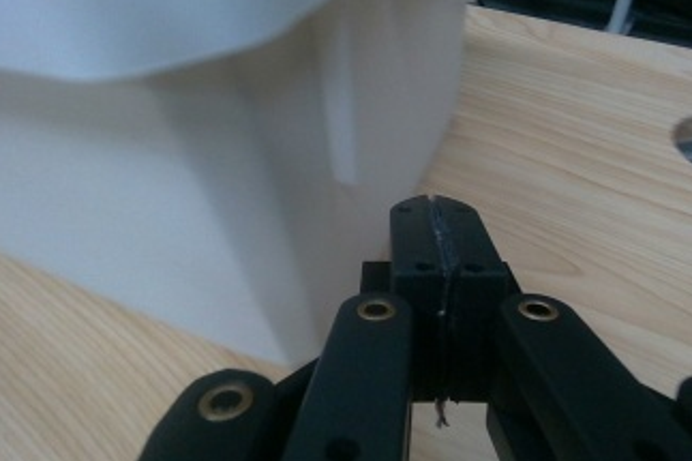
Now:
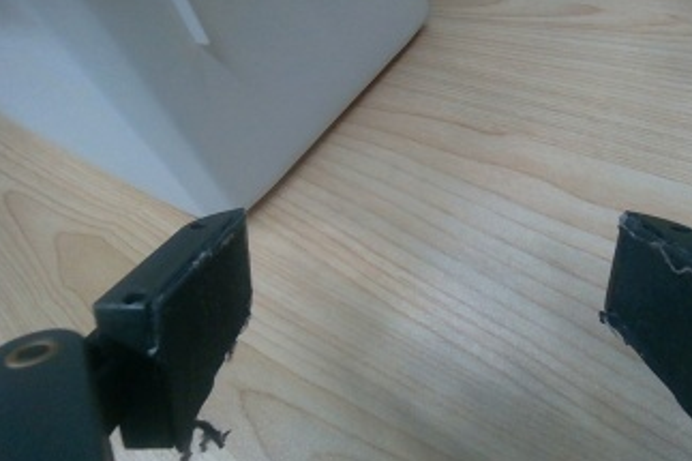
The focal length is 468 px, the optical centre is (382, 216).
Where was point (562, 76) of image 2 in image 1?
out of view
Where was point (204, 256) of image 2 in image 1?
on the gripper
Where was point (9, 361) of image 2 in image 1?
on the gripper
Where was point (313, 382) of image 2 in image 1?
out of view
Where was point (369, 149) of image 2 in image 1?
out of view
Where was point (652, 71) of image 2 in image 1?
out of view
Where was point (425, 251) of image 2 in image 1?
out of view
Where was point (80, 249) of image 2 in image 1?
out of view
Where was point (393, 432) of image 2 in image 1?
out of view
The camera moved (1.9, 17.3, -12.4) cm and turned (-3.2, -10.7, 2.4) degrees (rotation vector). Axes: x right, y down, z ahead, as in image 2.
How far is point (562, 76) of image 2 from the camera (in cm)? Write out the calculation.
In image 1: out of view, so can't triangulate
Depth ≈ 19.5 cm
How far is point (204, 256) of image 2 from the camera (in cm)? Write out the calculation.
In image 1: it moves with the camera, so can't triangulate
Depth ≈ 7.7 cm
